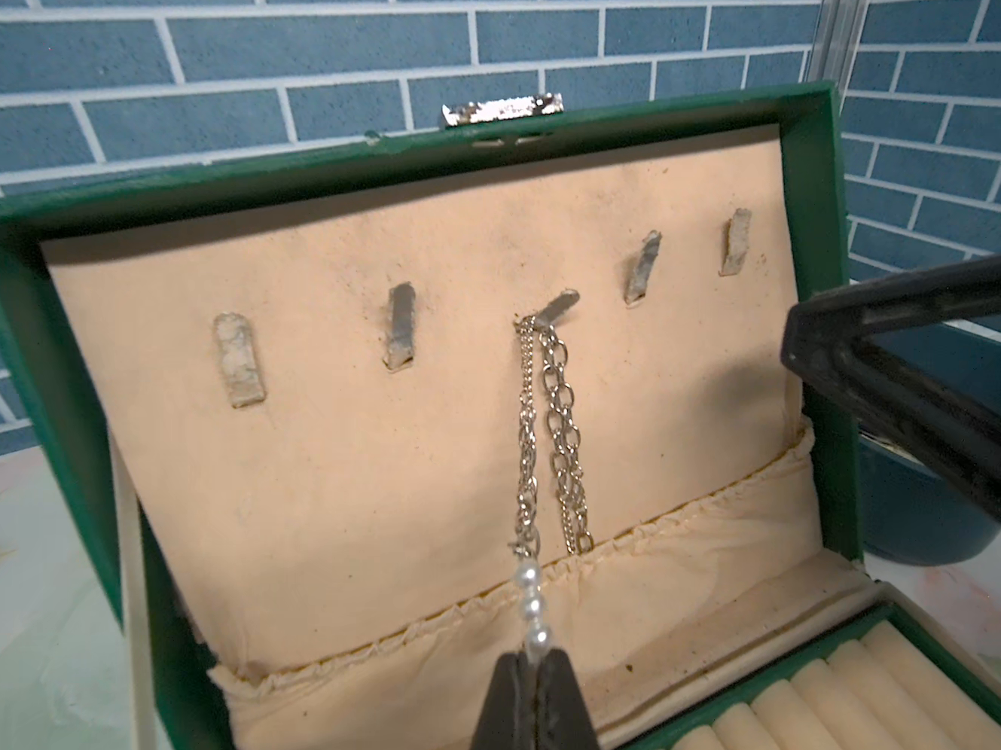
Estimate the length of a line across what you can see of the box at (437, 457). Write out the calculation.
Physical span ~ 13.9 cm
Edges: (386, 139), (477, 702)
Apparent span = sqrt((477 - 386)**2 + (702 - 139)**2) = 570 px
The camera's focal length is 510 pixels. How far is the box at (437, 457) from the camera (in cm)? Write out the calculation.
Depth = focal length * physical span / apparent span = 510 * 13.9 / 570 = 12.4 cm
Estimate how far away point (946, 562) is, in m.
0.266
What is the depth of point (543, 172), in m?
0.144
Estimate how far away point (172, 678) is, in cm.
11.4
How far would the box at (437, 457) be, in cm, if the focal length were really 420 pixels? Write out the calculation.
Depth = focal length * physical span / apparent span = 420 * 13.9 / 570 = 10.2 cm
